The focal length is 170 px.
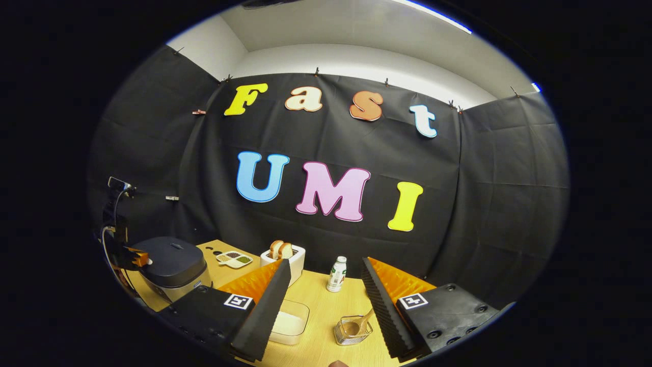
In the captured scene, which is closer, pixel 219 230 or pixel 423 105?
pixel 219 230

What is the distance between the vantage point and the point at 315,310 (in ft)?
1.352

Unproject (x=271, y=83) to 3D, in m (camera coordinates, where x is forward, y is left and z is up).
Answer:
(0.916, 0.418, 0.867)

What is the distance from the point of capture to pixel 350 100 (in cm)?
92.3

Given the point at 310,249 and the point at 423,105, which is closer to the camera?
the point at 310,249

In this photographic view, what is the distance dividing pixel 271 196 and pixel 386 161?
0.673 metres

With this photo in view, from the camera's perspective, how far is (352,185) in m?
0.852

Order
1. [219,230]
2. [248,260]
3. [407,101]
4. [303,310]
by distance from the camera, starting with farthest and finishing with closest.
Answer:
1. [407,101]
2. [219,230]
3. [248,260]
4. [303,310]

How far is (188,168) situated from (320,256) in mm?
1050

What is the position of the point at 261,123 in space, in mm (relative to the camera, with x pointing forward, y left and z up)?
(886, 414, 450)

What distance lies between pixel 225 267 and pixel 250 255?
208 mm

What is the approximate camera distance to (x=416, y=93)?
3.109 feet

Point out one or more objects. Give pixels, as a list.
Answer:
- clear rice container [289, 322]
- wire chopstick holder [353, 330]

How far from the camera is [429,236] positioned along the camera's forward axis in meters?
0.809

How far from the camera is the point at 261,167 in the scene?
33.95 inches

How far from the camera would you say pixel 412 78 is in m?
1.033

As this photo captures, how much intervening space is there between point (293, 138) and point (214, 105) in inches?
30.41

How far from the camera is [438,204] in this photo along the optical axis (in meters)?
0.829
